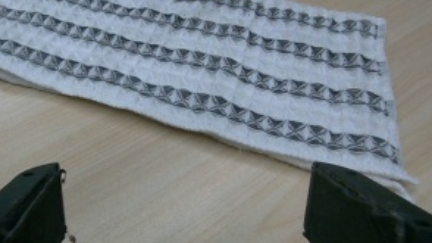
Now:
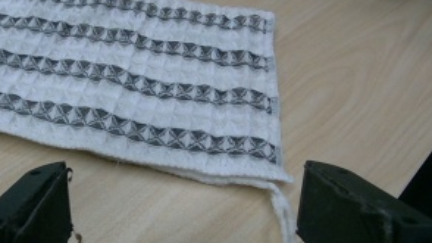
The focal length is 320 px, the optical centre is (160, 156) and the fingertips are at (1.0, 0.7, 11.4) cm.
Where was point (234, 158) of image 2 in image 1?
[355, 154]
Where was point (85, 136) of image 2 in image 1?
[208, 120]
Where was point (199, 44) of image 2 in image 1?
[309, 45]
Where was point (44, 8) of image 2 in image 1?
[156, 1]
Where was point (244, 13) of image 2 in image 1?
[354, 18]
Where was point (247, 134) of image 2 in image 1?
[367, 133]
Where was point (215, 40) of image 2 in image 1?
[325, 42]
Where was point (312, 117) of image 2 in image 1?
[430, 122]
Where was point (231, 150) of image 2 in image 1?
[351, 147]
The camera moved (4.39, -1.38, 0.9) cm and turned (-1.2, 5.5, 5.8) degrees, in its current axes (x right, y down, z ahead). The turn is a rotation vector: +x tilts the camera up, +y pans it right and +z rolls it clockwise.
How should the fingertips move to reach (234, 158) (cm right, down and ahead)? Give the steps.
Match in image 1: (355, 154)
Lens distortion: small
Without the rotation = (355, 154) rotated by (1.2, -5.5, -5.8) degrees = (314, 130)
Shift in x = 314 - 234 = 80 px
Pixels from centre = 314 - 160 = 154 px
Depth = (focal length * move right - pixels from centre * move ahead) / shift = (320 * 4.39 - 154 * 0.9) / 80 = (1404.8 - 138.6) / 80 = 1266.2 / 80 = 15.8 cm
Right of the camera = (x - centre x) * depth / focal length = (234 - 160) * 15.8 / 320 = 3.7 cm
Down from the camera = (y - centre y) * depth / focal length = (158 - 156) * 15.8 / 320 = 0.1 cm
Offset = (right, down, depth) - fingertips = (3.7, 0.1, 15.8) - (1.0, 0.7, 11.4) = (2.7, -0.6, 4.4) cm
Would the fingertips close on that exact spot? no
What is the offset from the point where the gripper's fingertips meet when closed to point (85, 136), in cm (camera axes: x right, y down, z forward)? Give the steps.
Match in image 1: (208, 120)
Lens distortion: small
Without the rotation = (208, 120) rotated by (1.2, -5.5, -5.8) degrees = (173, 110)
Shift in x = 173 - 85 = 88 px
Pixels from centre = 173 - 160 = 13 px
Depth = (focal length * move right - pixels from centre * move ahead) / shift = (320 * 4.39 - 13 * 0.9) / 88 = (1404.8 - 11.7) / 88 = 1393.1 / 88 = 15.8 cm
Right of the camera = (x - centre x) * depth / focal length = (85 - 160) * 15.8 / 320 = -3.7 cm
Down from the camera = (y - centre y) * depth / focal length = (136 - 156) * 15.8 / 320 = -1.0 cm
Offset = (right, down, depth) - fingertips = (-3.7, -1.0, 15.8) - (1.0, 0.7, 11.4) = (-4.7, -1.7, 4.4) cm
Would the fingertips close on that exact spot? no
